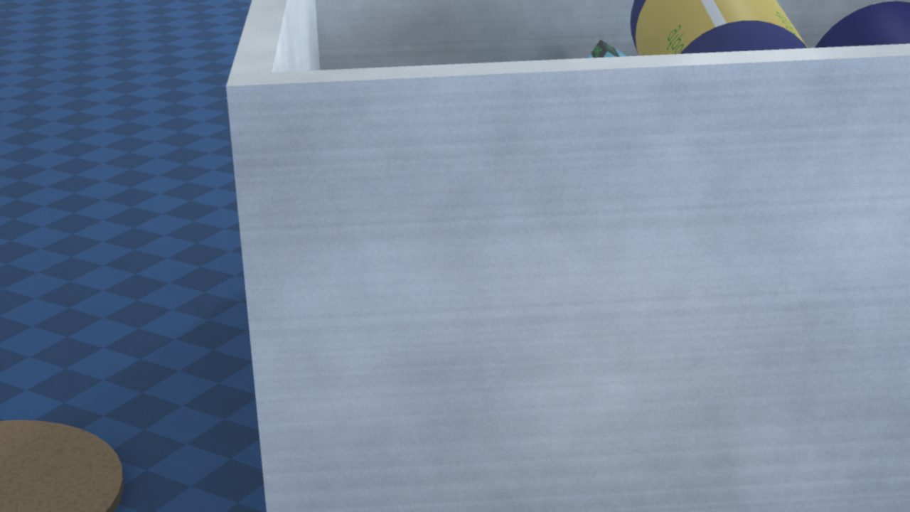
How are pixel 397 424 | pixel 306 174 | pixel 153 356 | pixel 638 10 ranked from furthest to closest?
pixel 153 356 > pixel 638 10 > pixel 397 424 > pixel 306 174

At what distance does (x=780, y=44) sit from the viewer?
0.51 m

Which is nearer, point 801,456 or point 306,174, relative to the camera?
point 306,174

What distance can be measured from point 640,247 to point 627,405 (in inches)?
1.98

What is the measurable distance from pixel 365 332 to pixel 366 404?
0.076 ft

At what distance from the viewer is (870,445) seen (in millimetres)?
442

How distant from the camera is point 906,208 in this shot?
41.2cm

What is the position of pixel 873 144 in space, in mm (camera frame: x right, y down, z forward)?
(115, -31, 404)

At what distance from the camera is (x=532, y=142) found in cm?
39.8

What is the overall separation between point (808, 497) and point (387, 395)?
0.437 feet

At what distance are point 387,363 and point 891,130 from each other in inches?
6.07

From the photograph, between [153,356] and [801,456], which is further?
[153,356]

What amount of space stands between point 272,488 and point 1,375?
220 millimetres

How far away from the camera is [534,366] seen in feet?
1.40

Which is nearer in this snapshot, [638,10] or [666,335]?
[666,335]

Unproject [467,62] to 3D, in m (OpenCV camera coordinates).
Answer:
(0.006, -0.090, 0.686)

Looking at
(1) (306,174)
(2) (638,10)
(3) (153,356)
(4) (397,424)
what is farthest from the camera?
(3) (153,356)

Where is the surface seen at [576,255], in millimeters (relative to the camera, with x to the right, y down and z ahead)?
(34, 0, 412)

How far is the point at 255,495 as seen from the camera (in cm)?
51.9

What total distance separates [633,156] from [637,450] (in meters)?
0.09

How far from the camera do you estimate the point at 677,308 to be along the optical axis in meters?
0.42

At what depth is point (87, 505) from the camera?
509 millimetres

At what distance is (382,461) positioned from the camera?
43.5cm
